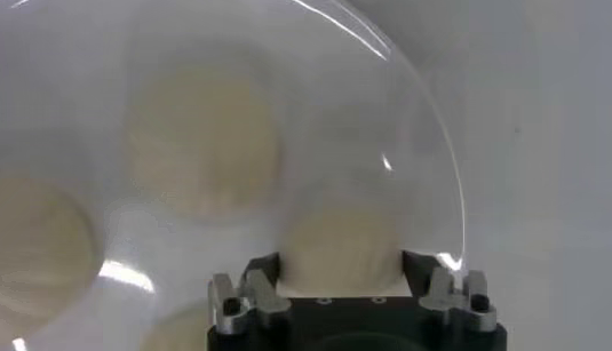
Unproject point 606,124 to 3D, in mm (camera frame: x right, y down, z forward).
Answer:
(225, -38, 267)

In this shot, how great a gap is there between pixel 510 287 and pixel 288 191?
17.6 centimetres

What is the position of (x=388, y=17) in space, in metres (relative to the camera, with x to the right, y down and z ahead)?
(0.052, -0.099, 0.234)

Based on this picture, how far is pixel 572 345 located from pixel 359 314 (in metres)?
0.238

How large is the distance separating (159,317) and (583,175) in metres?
0.317

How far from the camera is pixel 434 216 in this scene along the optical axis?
0.244 metres

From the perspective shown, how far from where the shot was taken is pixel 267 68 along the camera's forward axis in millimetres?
213

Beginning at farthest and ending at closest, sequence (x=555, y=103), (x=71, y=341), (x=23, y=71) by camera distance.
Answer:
(x=555, y=103), (x=71, y=341), (x=23, y=71)

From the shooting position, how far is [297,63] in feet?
0.703

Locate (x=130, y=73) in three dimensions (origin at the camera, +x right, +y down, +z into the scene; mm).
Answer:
(-93, -54, 206)

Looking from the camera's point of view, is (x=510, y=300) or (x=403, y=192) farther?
(x=510, y=300)

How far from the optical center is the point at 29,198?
0.229 meters

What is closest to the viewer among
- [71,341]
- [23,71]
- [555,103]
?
[23,71]

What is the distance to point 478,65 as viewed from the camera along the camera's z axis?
24.6 cm

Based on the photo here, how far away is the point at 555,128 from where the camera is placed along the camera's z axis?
0.853 feet

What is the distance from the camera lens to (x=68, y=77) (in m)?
0.202

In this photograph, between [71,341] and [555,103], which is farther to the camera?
[555,103]

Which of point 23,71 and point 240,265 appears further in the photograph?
point 240,265

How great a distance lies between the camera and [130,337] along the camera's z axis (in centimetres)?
23.2

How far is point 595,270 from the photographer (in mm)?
277

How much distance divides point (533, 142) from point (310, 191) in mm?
162

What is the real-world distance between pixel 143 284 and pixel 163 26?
14.7 cm

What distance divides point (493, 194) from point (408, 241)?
6.8cm
